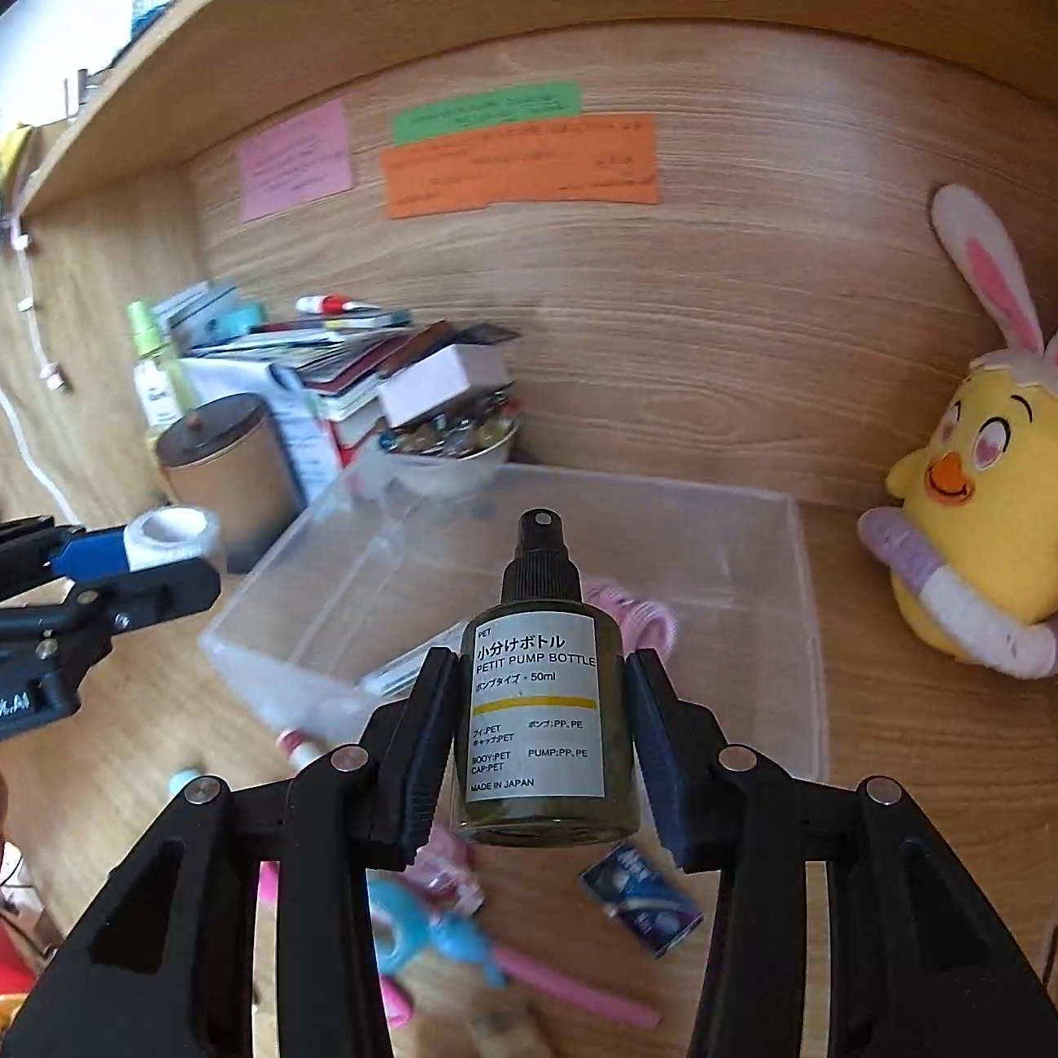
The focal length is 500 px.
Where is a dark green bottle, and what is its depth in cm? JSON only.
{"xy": [540, 744], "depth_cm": 9.2}
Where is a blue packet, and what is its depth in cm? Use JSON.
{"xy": [636, 894], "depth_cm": 16.2}
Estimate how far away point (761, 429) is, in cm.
33.3
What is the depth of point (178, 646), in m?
0.286
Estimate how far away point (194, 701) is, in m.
0.251
